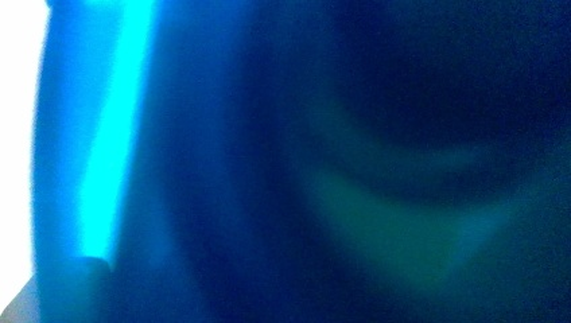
Under 40cm from the camera, the point at (3,176)?
yes

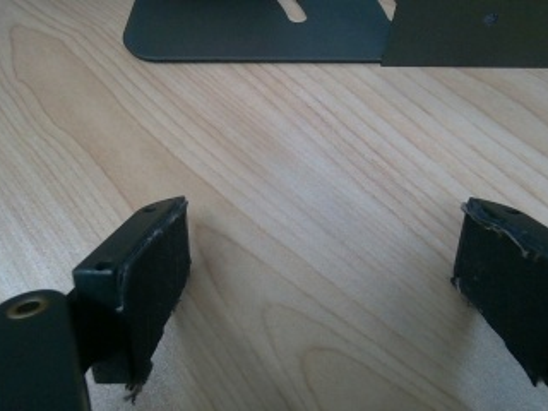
Under 10cm from the camera, the point at (483,281)?
yes

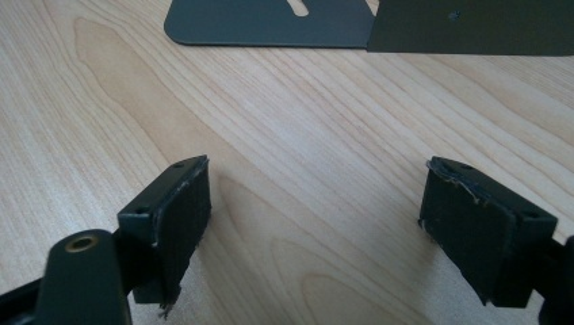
Under 10cm from the camera, the point at (172,79)?
no

